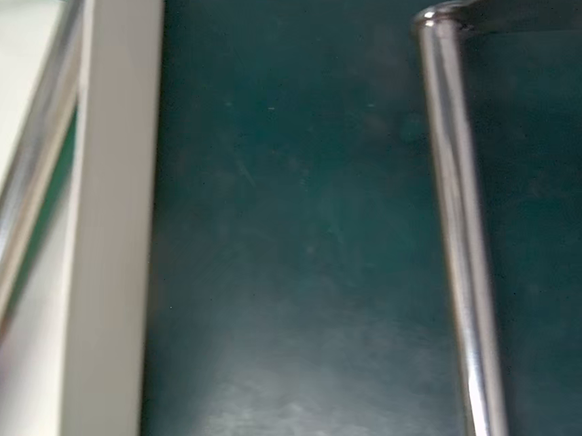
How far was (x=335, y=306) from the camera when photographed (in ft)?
0.84

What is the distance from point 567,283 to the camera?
0.23 meters

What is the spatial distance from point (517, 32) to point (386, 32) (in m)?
0.07

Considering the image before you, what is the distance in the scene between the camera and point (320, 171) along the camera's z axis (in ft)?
0.87

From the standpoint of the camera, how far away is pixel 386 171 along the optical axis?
0.25 meters

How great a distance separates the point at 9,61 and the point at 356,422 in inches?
13.22

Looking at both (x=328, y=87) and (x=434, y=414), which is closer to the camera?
(x=434, y=414)

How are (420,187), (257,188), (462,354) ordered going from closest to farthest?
(462,354)
(420,187)
(257,188)

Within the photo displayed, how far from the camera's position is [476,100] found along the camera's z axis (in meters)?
0.24

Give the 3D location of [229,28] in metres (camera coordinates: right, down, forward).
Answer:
(-0.039, -0.112, 0.290)

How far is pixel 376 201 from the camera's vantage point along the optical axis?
10.01 inches

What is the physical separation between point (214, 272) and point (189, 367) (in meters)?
0.06

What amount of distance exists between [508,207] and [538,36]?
0.08 metres

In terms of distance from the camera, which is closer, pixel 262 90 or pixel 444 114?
pixel 444 114

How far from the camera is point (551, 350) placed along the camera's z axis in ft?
0.74

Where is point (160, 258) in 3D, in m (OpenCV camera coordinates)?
(-0.084, 0.024, 0.290)

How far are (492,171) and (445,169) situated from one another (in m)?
0.03

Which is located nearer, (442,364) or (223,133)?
(442,364)

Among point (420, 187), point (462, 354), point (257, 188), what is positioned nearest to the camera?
point (462, 354)

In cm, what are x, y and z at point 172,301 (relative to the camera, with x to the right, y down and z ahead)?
(-7.5, 5.0, 28.6)

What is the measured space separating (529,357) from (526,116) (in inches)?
4.39

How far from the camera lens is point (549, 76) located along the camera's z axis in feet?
0.78

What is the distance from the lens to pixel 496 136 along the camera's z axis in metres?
0.24
